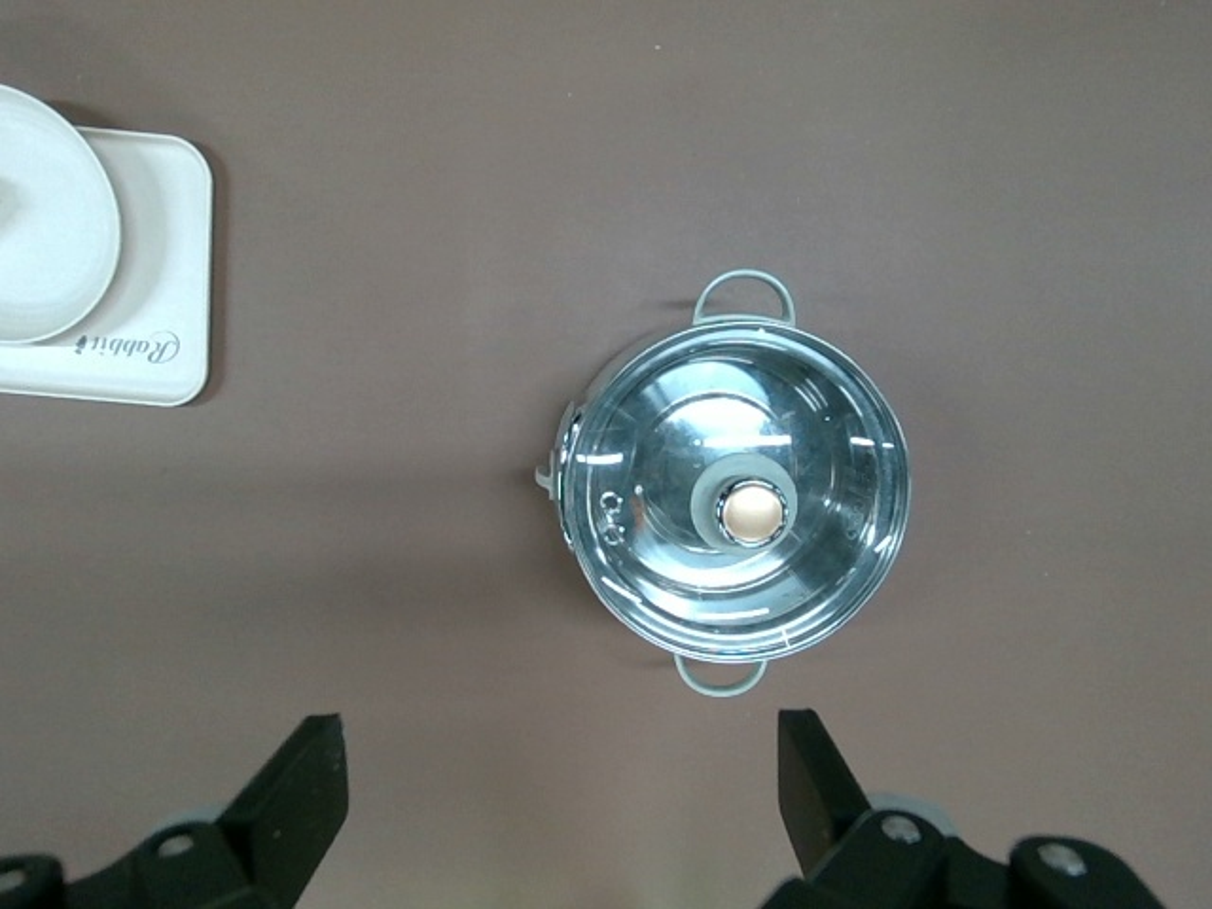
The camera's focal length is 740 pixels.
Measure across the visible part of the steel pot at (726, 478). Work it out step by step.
Physical span ≈ 24.1 cm
Edges: (606, 602), (860, 372)
Span in the image = √((860 - 606)² + (602 - 372)²) = 343 px
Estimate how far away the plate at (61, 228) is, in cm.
59.5
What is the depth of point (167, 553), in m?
0.647
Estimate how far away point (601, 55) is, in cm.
59.9
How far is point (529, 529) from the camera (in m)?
0.649
